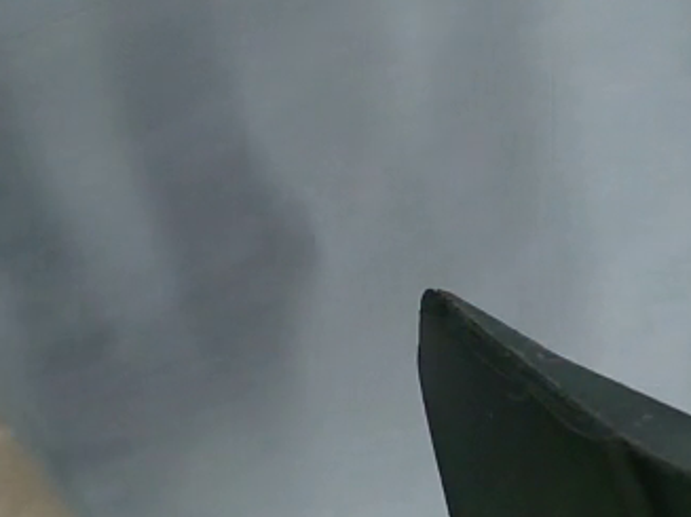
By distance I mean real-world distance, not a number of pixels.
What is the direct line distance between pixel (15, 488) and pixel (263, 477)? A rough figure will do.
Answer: About 7 cm apart.
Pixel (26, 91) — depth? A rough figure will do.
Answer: That's 15 cm.
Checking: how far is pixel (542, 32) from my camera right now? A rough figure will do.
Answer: Depth: 19 cm.
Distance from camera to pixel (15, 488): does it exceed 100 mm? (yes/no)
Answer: yes
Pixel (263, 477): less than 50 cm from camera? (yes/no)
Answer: yes
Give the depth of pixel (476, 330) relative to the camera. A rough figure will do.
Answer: 12 cm from the camera.
